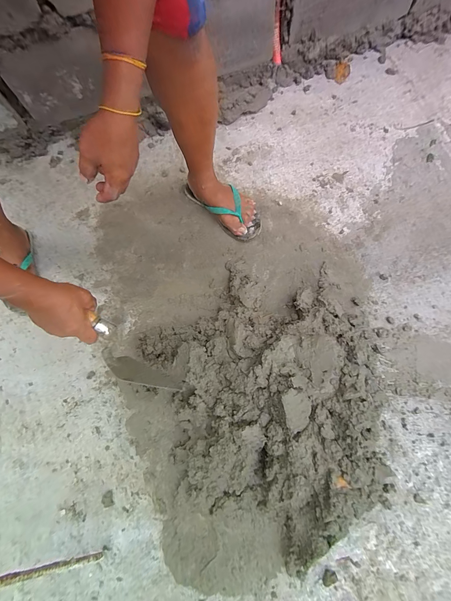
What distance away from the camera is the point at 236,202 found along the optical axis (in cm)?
70.7

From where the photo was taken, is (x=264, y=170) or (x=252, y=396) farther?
(x=264, y=170)

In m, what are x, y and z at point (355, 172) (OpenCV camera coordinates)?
(0.376, -0.371, 0.763)

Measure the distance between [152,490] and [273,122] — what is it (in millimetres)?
1069

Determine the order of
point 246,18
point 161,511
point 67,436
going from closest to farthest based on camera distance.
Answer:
point 161,511
point 67,436
point 246,18

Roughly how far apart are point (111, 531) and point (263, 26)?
1.402m

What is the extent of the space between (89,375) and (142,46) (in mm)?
633

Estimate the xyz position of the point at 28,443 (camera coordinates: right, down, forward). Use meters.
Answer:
(-0.461, 0.335, 0.619)

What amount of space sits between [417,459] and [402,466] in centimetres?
3.6

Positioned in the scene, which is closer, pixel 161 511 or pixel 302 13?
pixel 161 511

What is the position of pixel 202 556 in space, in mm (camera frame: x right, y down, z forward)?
(-46, 505, 520)

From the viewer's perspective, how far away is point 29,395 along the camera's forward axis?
64.9 centimetres

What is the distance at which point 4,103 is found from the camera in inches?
32.02

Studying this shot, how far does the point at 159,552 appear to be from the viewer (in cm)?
53.2

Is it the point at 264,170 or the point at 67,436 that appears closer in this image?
the point at 67,436

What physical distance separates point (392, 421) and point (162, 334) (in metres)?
0.536

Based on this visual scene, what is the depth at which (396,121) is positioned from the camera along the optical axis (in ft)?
2.671

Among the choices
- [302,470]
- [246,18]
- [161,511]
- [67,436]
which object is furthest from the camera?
[246,18]

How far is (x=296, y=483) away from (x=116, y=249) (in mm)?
697

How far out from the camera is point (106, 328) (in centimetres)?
46.1

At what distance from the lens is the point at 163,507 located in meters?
0.555

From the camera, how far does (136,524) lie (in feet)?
1.802

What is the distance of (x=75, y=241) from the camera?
769mm
